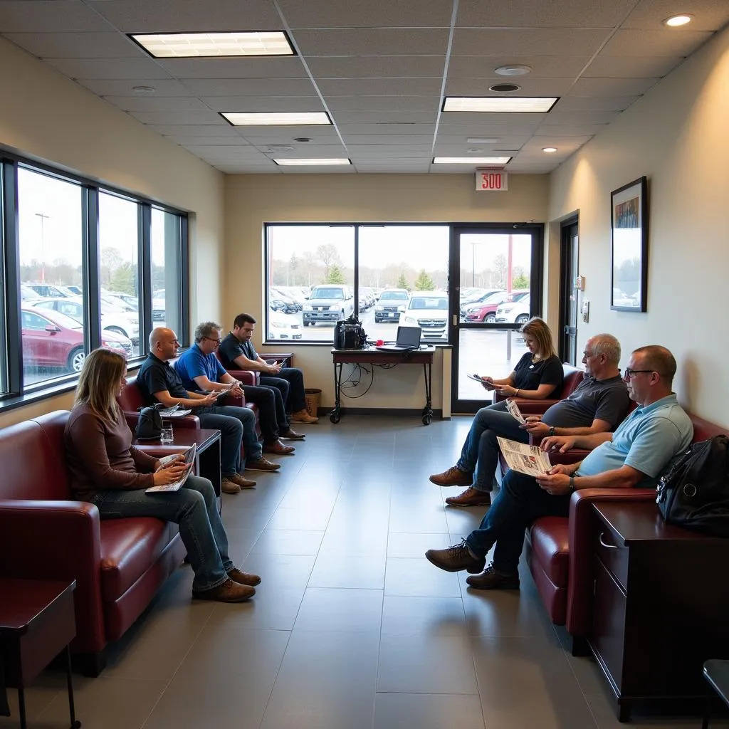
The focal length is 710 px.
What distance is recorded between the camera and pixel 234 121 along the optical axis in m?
5.50

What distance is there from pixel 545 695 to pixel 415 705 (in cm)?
47

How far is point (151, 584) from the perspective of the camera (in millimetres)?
3012

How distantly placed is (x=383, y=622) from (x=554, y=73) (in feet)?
10.4

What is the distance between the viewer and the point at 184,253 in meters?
7.08

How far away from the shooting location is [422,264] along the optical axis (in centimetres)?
830

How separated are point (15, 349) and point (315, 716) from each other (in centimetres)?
273

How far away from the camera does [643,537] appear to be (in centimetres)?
233

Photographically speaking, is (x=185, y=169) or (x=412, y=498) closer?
(x=412, y=498)

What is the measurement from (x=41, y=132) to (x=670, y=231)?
144 inches

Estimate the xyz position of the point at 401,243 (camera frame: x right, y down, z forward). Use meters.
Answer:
(0.43, -1.40, 8.27)

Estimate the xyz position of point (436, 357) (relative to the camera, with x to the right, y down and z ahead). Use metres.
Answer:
(0.83, -0.09, 8.14)

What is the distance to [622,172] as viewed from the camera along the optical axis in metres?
5.04

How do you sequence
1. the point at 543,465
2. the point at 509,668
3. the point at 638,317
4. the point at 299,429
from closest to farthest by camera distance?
the point at 509,668, the point at 543,465, the point at 638,317, the point at 299,429

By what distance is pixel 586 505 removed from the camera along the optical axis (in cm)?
269

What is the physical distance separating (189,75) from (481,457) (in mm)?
3037

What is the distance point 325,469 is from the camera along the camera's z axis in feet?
18.7

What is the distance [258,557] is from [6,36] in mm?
2990

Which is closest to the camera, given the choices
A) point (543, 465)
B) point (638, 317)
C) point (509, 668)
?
point (509, 668)

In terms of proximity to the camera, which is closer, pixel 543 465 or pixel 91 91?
pixel 543 465

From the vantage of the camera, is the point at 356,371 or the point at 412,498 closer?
the point at 412,498

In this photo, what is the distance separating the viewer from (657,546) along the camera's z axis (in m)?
2.31

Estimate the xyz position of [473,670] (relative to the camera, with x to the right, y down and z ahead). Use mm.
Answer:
(417, 1170, 2721)
